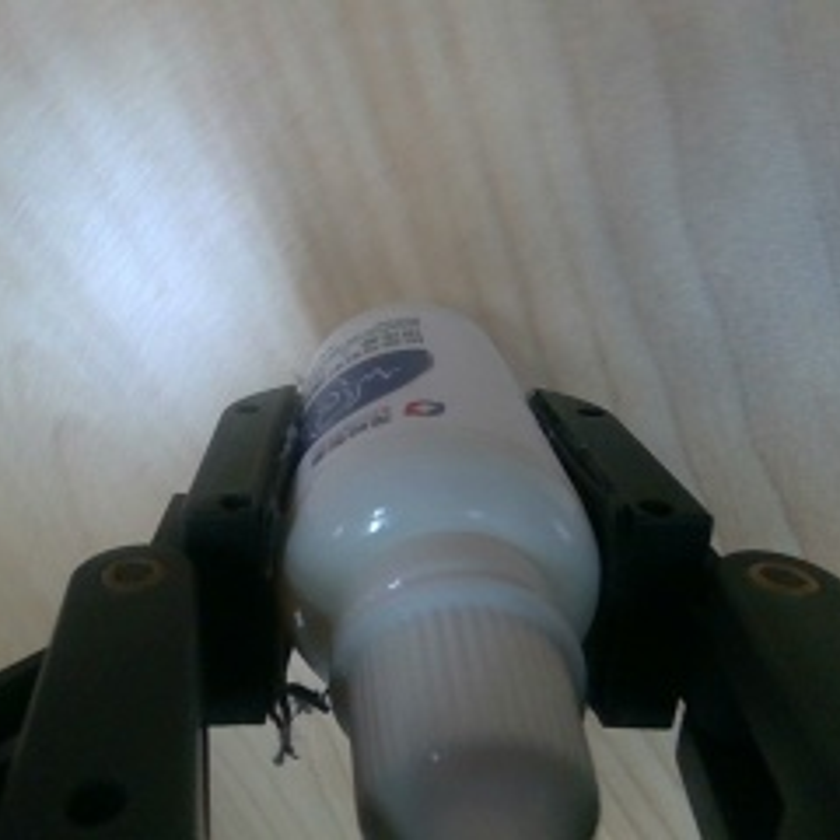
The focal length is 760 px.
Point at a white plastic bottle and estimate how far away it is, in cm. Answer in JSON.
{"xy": [442, 551], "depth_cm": 6.9}
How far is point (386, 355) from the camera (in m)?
0.092
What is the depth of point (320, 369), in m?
0.113
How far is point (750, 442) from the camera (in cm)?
13.6
